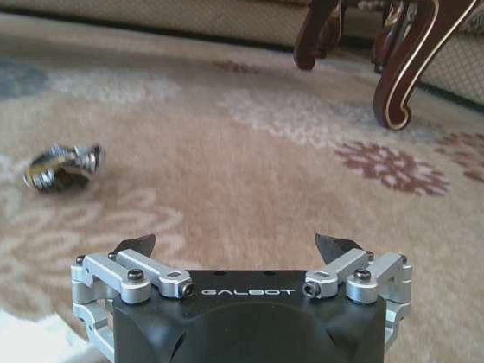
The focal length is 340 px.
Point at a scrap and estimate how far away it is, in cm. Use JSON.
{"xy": [62, 168], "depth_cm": 39.0}
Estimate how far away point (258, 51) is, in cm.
181.3
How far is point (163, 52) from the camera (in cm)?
137.5
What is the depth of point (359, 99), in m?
1.12
